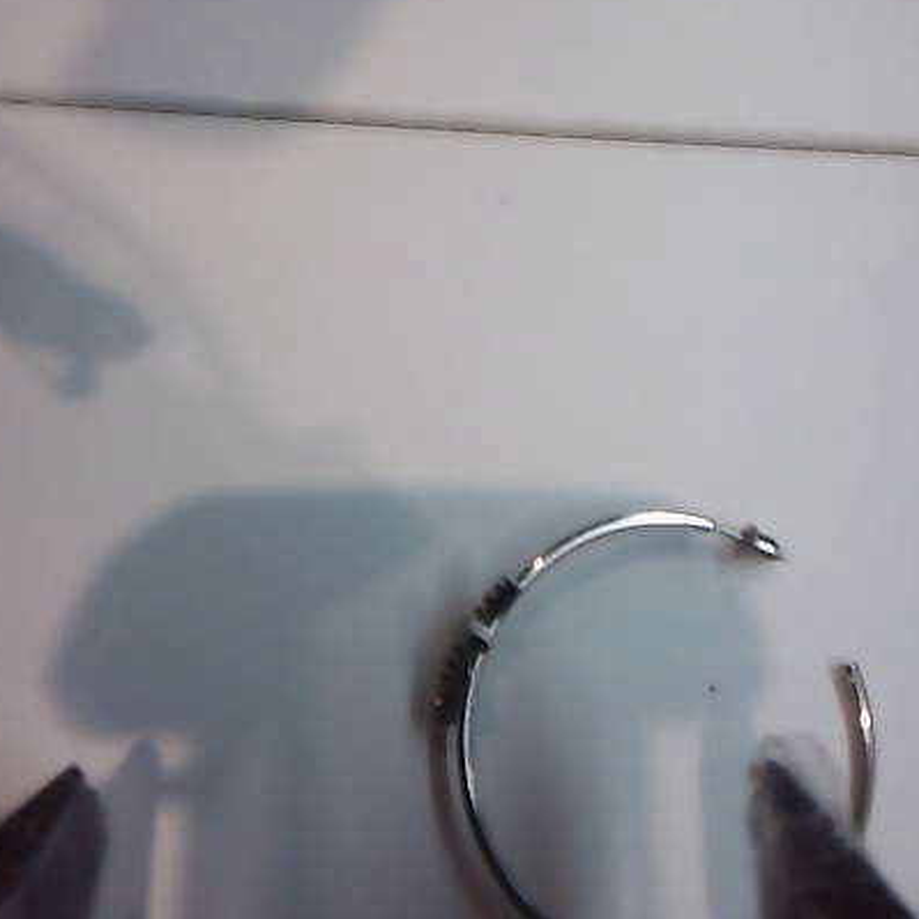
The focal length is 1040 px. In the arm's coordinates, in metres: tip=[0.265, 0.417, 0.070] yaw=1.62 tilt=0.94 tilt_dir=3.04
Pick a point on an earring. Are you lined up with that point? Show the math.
Earring: at (576, 703)
Spot straight below the gripper: (404, 775)
Gap right in the image: about 0.020 m
Gap up in the image: about 0.009 m
Image right, in the arm's axes = (cos(yaw), sin(yaw)) = (cos(1.62), sin(1.62)) = (-0.049, 0.999)
Image up, in the arm's axes = (-sin(yaw), cos(yaw)) = (-0.999, -0.049)
Move = gap right * image right + gap up * image up = 0.020 * (-0.049, 0.999) + 0.009 * (-0.999, -0.049) = (-0.010, 0.020) m
Target = tip + move = (0.265, 0.417) + (-0.010, 0.020) = (0.255, 0.437) m
Length of the move = sqrt((-0.010)^2 + 0.020^2) = 0.022 m
Lined up (within 0.02 m)? 0.022 >= 0.02, so no
